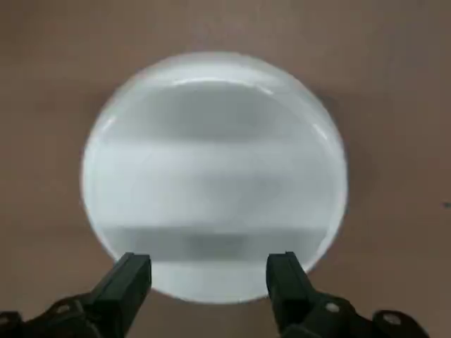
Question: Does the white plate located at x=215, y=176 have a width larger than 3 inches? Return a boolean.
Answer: true

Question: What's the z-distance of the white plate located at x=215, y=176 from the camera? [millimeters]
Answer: 164 millimeters.

